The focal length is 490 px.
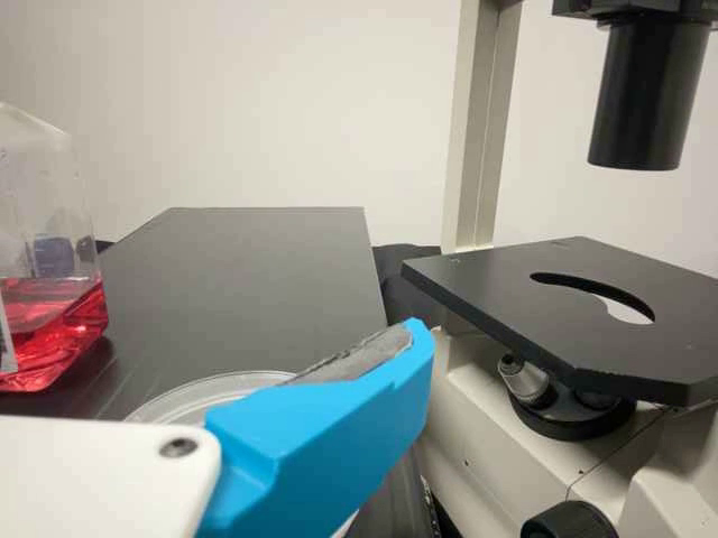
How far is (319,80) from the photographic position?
3.174 ft

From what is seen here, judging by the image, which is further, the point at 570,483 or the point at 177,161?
the point at 177,161

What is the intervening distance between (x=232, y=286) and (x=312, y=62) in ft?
2.325

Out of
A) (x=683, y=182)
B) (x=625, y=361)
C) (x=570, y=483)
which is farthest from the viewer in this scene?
(x=683, y=182)

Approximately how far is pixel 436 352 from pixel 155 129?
852mm

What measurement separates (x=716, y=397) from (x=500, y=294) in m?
0.119

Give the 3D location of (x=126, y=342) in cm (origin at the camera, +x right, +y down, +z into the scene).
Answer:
(-13.5, 4.3, 29.2)

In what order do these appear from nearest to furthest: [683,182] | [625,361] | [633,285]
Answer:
1. [625,361]
2. [633,285]
3. [683,182]

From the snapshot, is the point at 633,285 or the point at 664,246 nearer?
the point at 633,285

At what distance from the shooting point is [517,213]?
1.022 meters

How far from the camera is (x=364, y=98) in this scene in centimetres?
97.4

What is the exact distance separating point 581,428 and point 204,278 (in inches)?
11.53

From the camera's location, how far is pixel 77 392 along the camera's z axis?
24.2cm

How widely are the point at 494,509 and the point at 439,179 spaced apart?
761 millimetres

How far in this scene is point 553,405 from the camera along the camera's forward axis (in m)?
0.307

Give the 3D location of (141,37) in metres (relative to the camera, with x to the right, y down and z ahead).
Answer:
(-0.410, -0.450, 0.955)

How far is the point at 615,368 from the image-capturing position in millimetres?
219

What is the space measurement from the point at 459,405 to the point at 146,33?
3.076 ft

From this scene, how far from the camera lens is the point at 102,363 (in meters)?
0.268

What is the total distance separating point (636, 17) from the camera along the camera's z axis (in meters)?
0.248

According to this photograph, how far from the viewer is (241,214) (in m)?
0.642

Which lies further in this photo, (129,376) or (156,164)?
(156,164)

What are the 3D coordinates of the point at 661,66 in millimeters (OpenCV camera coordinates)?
(156, -103, 250)
